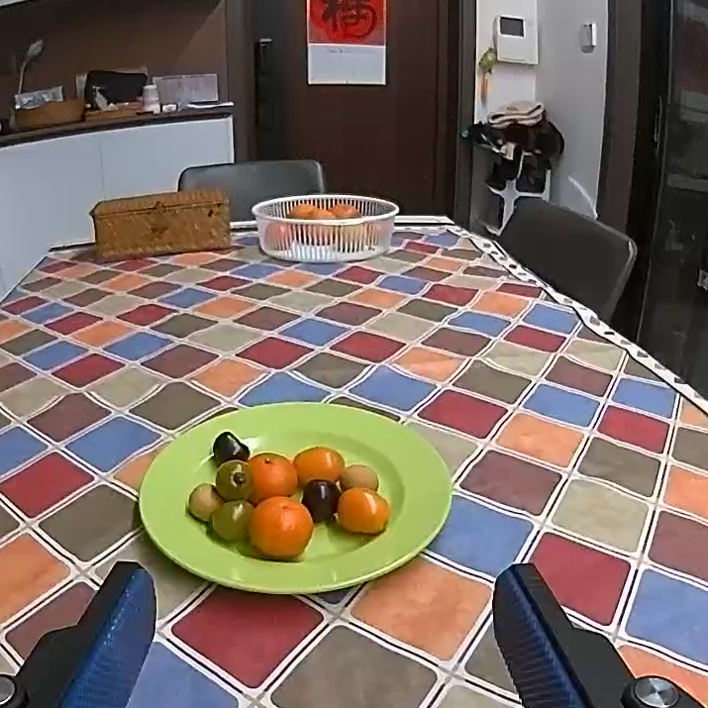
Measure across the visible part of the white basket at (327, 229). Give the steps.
Actual span ≈ 23.7 cm
Edges: (255, 228), (394, 228)
Span in pixels = 394 - 255 = 139 px
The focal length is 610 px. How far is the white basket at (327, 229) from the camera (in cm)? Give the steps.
Distance = focal length * actual span / span in pixels = 610 * 23.7 / 139 = 104.0 cm
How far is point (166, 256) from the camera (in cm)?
104.9
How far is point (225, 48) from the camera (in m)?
1.954
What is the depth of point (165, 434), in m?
0.518
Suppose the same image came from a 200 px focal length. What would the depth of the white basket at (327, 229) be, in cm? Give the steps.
Distance = focal length * actual span / span in pixels = 200 * 23.7 / 139 = 34.1 cm
